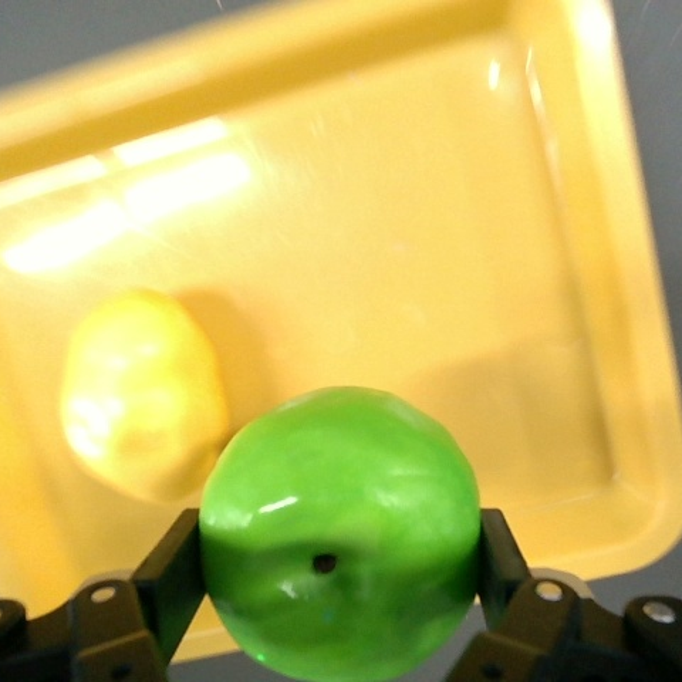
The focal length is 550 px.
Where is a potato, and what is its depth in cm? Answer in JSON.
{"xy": [142, 394], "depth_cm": 20.8}
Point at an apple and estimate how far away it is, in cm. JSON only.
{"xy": [337, 534], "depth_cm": 12.1}
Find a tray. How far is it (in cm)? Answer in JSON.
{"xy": [478, 256], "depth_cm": 24.6}
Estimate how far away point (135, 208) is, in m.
0.251
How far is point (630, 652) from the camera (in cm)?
9.8
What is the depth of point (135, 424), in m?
0.207
